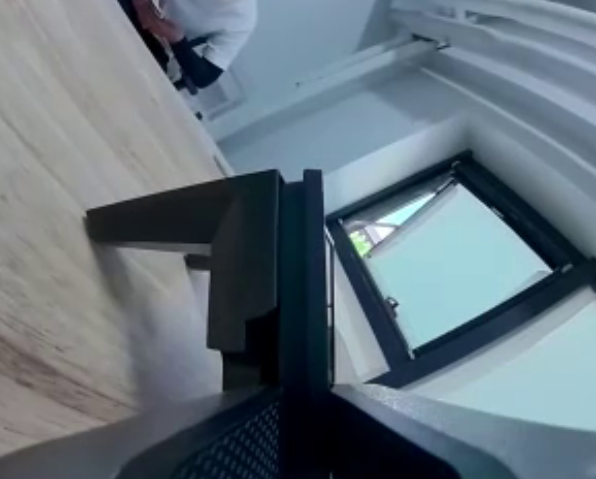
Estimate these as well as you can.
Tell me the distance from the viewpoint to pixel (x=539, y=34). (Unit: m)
1.26 metres

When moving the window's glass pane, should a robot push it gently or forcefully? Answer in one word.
Gently

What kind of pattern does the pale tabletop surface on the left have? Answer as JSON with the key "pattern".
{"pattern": "wood grain"}

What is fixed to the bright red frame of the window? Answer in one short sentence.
The window's frame isn't red but dark, and it holds a pale pane.

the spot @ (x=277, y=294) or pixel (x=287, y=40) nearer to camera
The spot @ (x=277, y=294)

